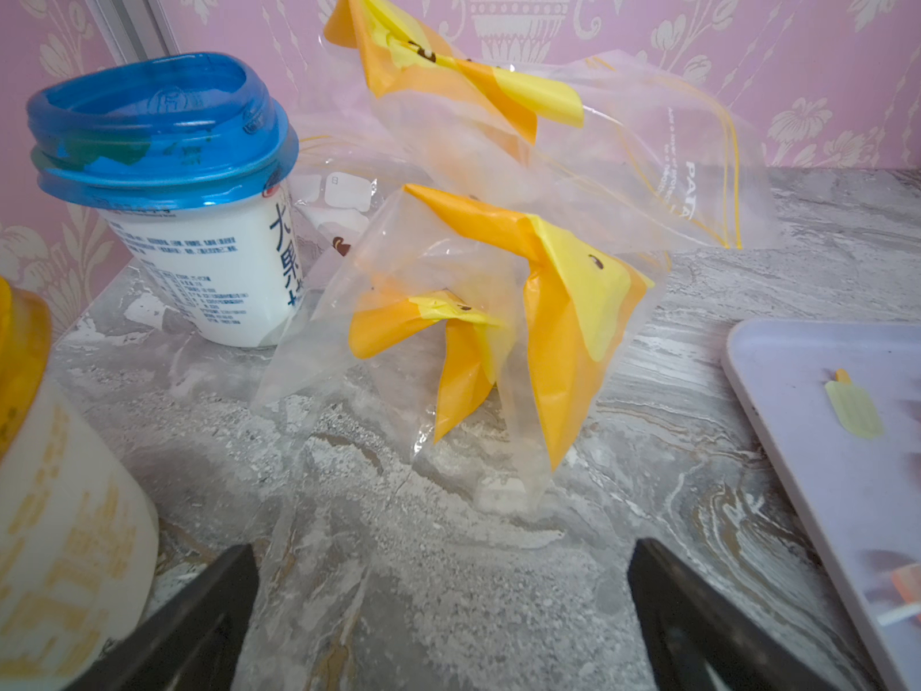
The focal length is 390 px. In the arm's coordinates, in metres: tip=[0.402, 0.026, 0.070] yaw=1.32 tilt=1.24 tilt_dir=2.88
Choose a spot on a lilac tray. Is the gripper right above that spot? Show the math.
Lilac tray: pixel (877, 521)
Spot straight below the gripper: (442, 616)
Offset right in the image ≈ 0.173 m
Offset up in the image ≈ 0.028 m
Image right, in the arm's axes = (cos(yaw), sin(yaw)) = (cos(1.32), sin(1.32)) = (0.248, 0.969)
Image up, in the arm's axes = (-sin(yaw), cos(yaw)) = (-0.969, 0.248)
Move = offset right · image right + offset up · image up = 0.173 · (0.248, 0.969) + 0.028 · (-0.969, 0.248) = (0.016, 0.175) m
New position = tip + move = (0.402, 0.026) + (0.016, 0.175) = (0.418, 0.201) m
Distance to move = √(0.016² + 0.175²) = 0.176 m
Lined up (within 0.02 m)? 0.176 ≥ 0.02, so no
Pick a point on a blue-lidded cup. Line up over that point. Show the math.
Blue-lidded cup: pixel (167, 142)
Spot straight below the gripper: (442, 616)
Offset right in the image ≈ -0.100 m
Offset up in the image ≈ 0.115 m
Image right, in the arm's axes = (cos(yaw), sin(yaw)) = (cos(1.32), sin(1.32)) = (0.248, 0.969)
Image up, in the arm's axes = (-sin(yaw), cos(yaw)) = (-0.969, 0.248)
Move = offset right · image right + offset up · image up = -0.100 · (0.248, 0.969) + 0.115 · (-0.969, 0.248) = (-0.136, -0.068) m
New position = tip + move = (0.402, 0.026) + (-0.136, -0.068) = (0.266, -0.042) m
Distance to move = √((-0.136)² + (-0.068)²) = 0.152 m
Lined up already (within 0.02 m)? 0.152 ≥ 0.02, so no
